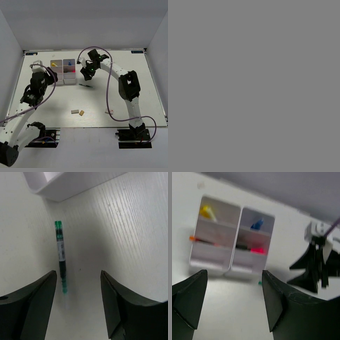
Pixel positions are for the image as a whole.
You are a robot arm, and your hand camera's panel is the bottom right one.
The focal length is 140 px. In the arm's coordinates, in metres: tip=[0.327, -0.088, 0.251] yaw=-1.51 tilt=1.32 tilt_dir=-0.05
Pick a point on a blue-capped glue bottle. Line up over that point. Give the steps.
Blue-capped glue bottle: pixel (257, 224)
Going straight down, the gripper lands at: (200, 298)
Offset right in the image ≈ 0.104 m
Offset up in the image ≈ 0.171 m
Image right, in the arm's axes = (cos(yaw), sin(yaw)) = (cos(-1.51), sin(-1.51)) = (0.061, -0.998)
Image up, in the arm's axes = (-sin(yaw), cos(yaw)) = (0.998, 0.061)
Move = offset right · image right + offset up · image up = 0.104 · (0.061, -0.998) + 0.171 · (0.998, 0.061) = (0.177, -0.093) m
Goal = tip + move = (0.327, -0.088) + (0.177, -0.093) = (0.504, -0.181) m
Length of the move = √(0.177² + (-0.093)²) = 0.200 m
Lined up to begin with (within 0.02 m)? 0.200 ≥ 0.02, so no
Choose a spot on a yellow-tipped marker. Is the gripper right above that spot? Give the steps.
Yellow-tipped marker: pixel (207, 211)
Going straight down, the gripper lands at: (200, 298)
Offset right in the image ≈ -0.021 m (as if seen from straight overhead; perspective puts the point's pixel right of the landing spot)
Offset up in the image ≈ 0.188 m
Image right, in the arm's axes = (cos(yaw), sin(yaw)) = (cos(-1.51), sin(-1.51)) = (0.061, -0.998)
Image up, in the arm's axes = (-sin(yaw), cos(yaw)) = (0.998, 0.061)
Move = offset right · image right + offset up · image up = -0.021 · (0.061, -0.998) + 0.188 · (0.998, 0.061) = (0.186, 0.032) m
Goal = tip + move = (0.327, -0.088) + (0.186, 0.032) = (0.513, -0.056) m
Length of the move = √(0.186² + 0.032²) = 0.189 m
Lined up (within 0.02 m)? 0.189 ≥ 0.02, so no
